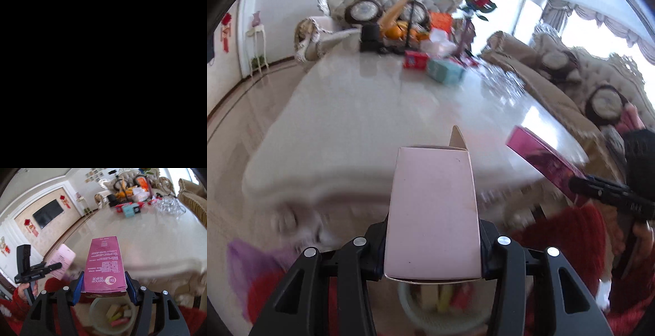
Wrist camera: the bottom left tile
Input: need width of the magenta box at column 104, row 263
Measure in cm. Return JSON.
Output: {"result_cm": 5.4}
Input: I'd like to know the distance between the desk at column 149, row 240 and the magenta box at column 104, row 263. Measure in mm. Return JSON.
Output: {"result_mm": 164}
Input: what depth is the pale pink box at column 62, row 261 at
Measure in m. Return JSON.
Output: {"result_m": 0.211}
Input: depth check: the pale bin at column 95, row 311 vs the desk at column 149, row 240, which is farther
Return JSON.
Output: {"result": "pale bin"}
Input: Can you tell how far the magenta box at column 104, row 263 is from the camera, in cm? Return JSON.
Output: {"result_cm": 11.3}
